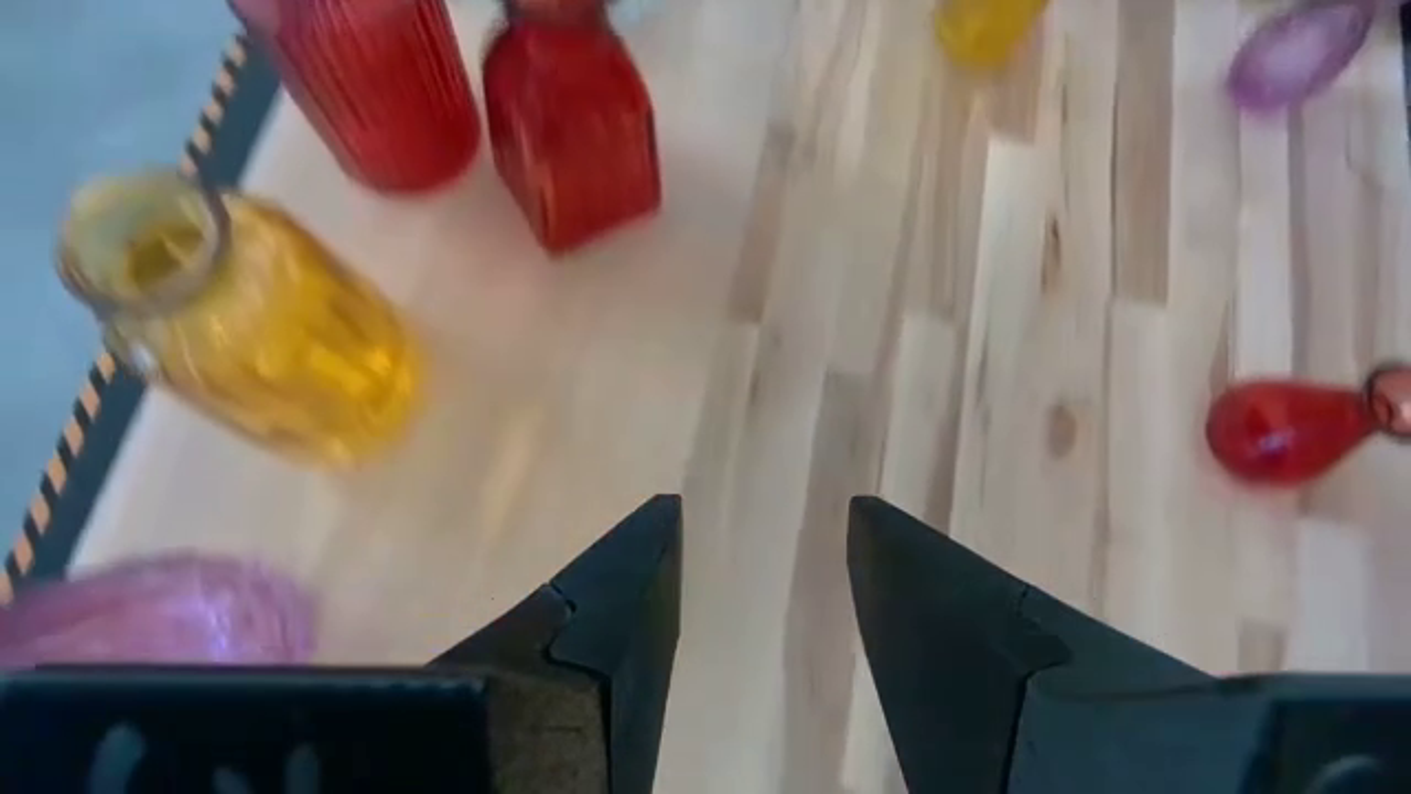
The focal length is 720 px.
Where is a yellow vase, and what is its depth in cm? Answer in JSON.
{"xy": [248, 323], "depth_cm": 17.7}
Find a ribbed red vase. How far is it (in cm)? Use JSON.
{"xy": [364, 56], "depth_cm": 21.2}
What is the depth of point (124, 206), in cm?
16.1
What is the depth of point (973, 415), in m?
0.441
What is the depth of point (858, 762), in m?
0.385
